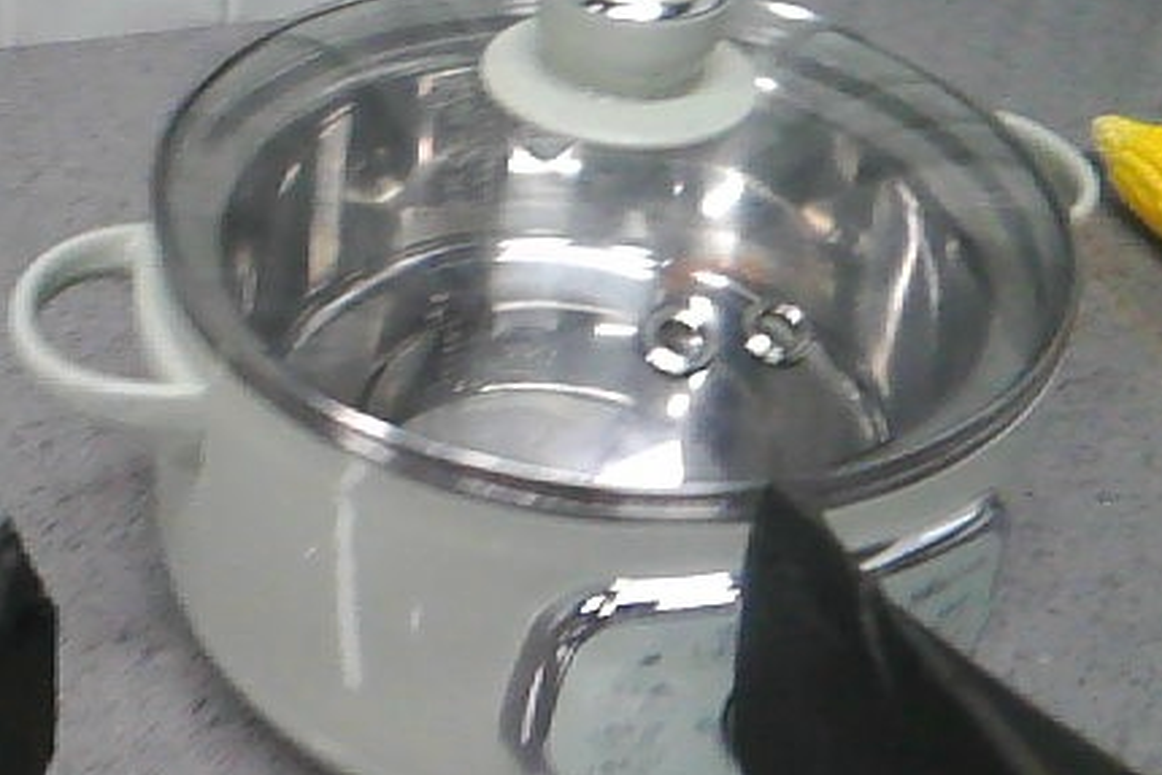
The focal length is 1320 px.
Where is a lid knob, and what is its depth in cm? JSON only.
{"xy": [628, 4], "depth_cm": 30.3}
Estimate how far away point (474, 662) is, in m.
0.290
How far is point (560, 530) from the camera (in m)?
0.264
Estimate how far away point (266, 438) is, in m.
0.290
